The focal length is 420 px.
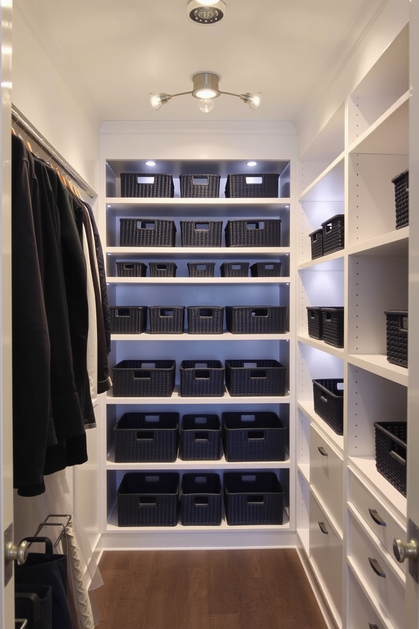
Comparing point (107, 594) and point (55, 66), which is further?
point (107, 594)

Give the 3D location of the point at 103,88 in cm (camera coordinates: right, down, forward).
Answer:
(-51, -109, 205)

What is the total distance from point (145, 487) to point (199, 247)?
156 centimetres

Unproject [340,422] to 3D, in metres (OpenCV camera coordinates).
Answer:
(0.56, 0.46, 1.82)

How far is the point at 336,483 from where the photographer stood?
1.78m

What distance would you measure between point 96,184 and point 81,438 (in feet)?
5.32

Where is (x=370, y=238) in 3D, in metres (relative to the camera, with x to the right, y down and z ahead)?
(0.63, -0.30, 1.65)

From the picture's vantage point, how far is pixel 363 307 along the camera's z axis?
1.64 meters

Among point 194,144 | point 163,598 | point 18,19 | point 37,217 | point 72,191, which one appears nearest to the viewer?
point 37,217

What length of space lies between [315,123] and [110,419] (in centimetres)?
203

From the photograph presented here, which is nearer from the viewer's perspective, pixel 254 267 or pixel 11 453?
pixel 11 453

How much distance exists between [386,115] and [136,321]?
1670 millimetres

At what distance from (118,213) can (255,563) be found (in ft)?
7.36

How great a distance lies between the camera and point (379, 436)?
4.88 feet

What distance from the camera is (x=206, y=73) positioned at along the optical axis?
6.24ft

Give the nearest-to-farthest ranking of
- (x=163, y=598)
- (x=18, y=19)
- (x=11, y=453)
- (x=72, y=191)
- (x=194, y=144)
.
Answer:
(x=11, y=453), (x=18, y=19), (x=72, y=191), (x=163, y=598), (x=194, y=144)

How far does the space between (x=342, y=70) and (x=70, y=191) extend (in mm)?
1197

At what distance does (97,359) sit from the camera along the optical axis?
66.6 inches

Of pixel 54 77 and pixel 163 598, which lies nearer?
pixel 54 77

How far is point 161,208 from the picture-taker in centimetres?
262

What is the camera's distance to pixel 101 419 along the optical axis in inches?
96.7

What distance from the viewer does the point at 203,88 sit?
6.24 ft

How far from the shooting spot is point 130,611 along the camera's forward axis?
1.98m
